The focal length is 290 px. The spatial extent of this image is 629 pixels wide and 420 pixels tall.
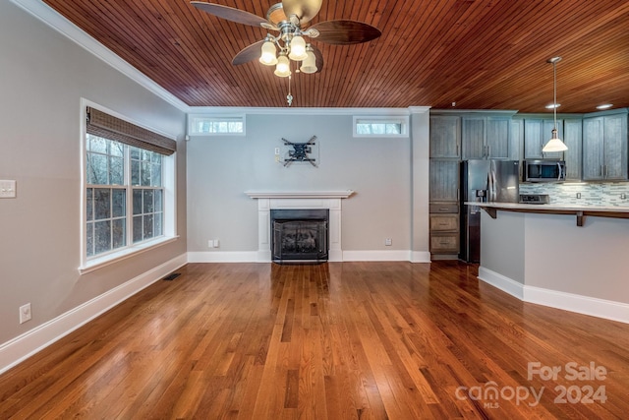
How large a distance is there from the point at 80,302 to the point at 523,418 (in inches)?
137

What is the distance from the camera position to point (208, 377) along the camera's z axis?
188 cm

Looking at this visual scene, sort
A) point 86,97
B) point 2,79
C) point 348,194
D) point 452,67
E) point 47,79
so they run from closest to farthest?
point 2,79 → point 47,79 → point 86,97 → point 452,67 → point 348,194

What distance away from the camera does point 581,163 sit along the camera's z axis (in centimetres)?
528

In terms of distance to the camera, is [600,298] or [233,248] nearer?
[600,298]

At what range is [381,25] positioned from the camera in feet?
8.27

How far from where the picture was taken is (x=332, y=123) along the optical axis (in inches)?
201

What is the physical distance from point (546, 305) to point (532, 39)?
2693 millimetres

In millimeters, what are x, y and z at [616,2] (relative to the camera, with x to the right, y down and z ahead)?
(2369, -1626, 2240)

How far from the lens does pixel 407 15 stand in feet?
7.80

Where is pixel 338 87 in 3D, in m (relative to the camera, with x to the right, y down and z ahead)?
(0.33, -1.70, 3.96)

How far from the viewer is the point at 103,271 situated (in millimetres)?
2949

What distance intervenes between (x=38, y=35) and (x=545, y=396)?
4.29 meters

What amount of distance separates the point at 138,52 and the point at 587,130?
720 centimetres

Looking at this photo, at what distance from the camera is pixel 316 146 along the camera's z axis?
509cm

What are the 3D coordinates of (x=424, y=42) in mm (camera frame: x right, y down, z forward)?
(1075, -1639, 2803)

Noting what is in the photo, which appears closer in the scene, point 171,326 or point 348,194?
point 171,326

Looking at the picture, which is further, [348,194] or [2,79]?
[348,194]

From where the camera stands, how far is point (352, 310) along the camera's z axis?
2975 mm

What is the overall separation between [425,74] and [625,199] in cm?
472

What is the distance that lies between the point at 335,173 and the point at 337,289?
2257mm

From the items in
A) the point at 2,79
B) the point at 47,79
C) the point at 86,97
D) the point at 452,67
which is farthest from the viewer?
the point at 452,67

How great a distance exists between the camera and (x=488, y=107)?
4938 millimetres
